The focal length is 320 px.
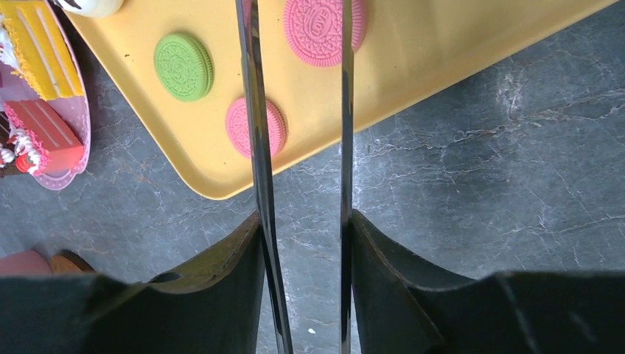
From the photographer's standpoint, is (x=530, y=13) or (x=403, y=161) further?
(x=403, y=161)

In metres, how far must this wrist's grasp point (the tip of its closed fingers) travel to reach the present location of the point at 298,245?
0.110

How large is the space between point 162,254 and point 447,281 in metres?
0.347

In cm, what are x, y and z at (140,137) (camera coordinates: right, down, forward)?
(-15.1, -3.6, 27.9)

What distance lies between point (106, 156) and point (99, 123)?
0.036 m

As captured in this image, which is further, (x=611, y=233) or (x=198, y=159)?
(x=198, y=159)

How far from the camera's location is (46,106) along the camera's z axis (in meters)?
0.304

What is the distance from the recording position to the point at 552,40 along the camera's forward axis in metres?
0.135

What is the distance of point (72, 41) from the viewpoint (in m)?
0.261

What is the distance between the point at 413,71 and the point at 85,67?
271 mm

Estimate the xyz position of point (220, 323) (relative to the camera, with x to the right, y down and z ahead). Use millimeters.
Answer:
(-19, 30, 65)

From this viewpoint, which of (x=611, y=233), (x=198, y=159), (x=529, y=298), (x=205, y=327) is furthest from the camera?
(x=198, y=159)

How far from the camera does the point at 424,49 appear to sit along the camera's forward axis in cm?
15.4

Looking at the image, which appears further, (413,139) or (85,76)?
(85,76)

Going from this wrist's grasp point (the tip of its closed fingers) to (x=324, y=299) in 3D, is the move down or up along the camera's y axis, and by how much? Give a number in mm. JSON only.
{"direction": "down", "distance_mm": 85}

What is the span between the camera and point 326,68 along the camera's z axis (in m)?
0.178

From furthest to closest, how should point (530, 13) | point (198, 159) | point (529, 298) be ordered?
1. point (198, 159)
2. point (530, 13)
3. point (529, 298)

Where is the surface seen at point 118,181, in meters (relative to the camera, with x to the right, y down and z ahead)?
(-0.197, 0.003, 0.321)

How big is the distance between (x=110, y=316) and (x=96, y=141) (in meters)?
0.334

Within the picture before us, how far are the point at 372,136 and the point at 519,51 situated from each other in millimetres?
81

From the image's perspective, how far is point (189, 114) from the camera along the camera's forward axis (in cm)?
23.7

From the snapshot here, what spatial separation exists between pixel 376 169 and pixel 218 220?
157 mm

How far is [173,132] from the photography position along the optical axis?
0.252 meters

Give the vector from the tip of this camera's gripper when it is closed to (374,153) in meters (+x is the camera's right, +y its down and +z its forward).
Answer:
(0.040, -0.032, 0.043)

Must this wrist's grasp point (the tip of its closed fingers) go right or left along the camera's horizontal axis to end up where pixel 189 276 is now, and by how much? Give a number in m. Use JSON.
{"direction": "left", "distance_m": 0.026}

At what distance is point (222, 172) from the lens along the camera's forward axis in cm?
24.9

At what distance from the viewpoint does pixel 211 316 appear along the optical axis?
0.200ft
